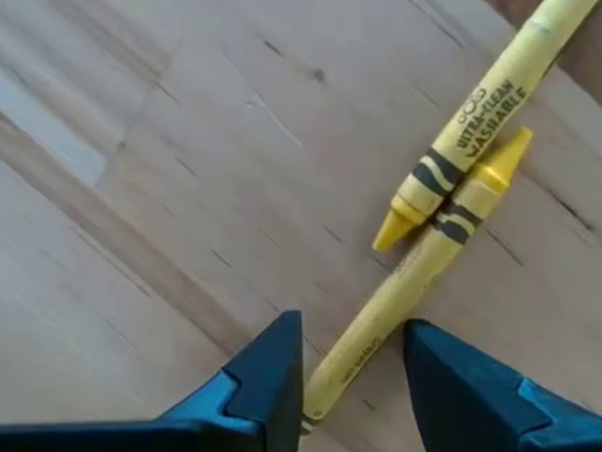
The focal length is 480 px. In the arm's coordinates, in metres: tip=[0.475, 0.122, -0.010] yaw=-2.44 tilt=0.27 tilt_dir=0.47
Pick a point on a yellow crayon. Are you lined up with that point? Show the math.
Yellow crayon: pixel (499, 95)
Going straight down, the gripper lands at: (367, 334)
Offset right in the picture ≈ 0.023 m
Offset up in the picture ≈ 0.052 m
Picture right, in the arm's axes = (cos(yaw), sin(yaw)) = (cos(-2.44), sin(-2.44)) = (-0.764, -0.645)
Picture up, in the arm's axes = (-sin(yaw), cos(yaw)) = (0.645, -0.764)
Move = offset right × picture right + offset up × picture up = 0.023 × (-0.764, -0.645) + 0.052 × (0.645, -0.764) = (0.016, -0.055) m
Goal = tip + move = (0.475, 0.122) + (0.016, -0.055) = (0.491, 0.067) m
Length of the move = √(0.016² + (-0.055)²) = 0.057 m
Lined up (within 0.02 m)? 0.057 ≥ 0.02, so no
